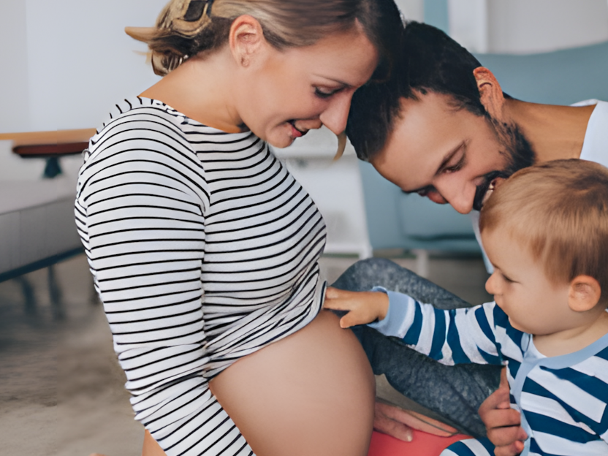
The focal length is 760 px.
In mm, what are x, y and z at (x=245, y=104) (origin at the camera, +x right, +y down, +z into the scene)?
(-61, -129, 783)

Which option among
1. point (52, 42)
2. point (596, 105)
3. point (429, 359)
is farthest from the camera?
point (52, 42)

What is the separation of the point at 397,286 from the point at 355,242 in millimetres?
2104

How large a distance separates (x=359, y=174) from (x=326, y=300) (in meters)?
1.76

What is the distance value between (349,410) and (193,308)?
0.31 meters

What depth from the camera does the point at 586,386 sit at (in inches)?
32.9

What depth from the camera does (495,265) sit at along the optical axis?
855 millimetres

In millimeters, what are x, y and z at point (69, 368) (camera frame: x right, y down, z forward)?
(-629, 372, 2083)

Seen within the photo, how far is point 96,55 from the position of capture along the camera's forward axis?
4139 mm

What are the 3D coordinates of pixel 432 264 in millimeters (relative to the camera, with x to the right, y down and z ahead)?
(507, 136, 3051)

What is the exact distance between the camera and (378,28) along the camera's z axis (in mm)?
797

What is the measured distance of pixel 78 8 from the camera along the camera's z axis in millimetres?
4110

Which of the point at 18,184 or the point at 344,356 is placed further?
the point at 18,184

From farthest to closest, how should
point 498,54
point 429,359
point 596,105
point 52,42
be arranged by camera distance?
1. point 52,42
2. point 498,54
3. point 429,359
4. point 596,105

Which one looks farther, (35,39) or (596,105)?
(35,39)

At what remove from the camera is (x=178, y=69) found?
83 cm

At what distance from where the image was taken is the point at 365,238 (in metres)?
3.28

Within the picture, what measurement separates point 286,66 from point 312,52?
31 millimetres

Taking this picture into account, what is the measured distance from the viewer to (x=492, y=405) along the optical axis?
105 centimetres

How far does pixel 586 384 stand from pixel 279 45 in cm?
48

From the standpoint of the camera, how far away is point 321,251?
98 cm

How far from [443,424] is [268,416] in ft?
1.35
